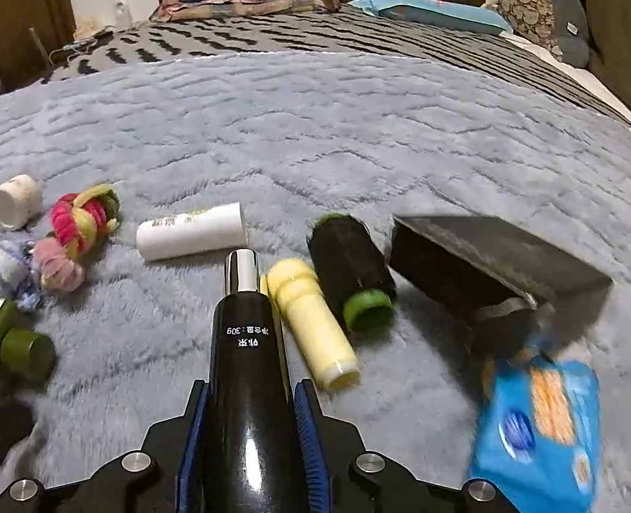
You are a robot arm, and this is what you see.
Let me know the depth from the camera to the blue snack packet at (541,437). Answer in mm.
81
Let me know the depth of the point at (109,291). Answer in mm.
155
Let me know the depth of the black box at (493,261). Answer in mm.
110
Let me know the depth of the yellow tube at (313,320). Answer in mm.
129
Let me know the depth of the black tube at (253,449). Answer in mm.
87
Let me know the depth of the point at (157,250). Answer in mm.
165
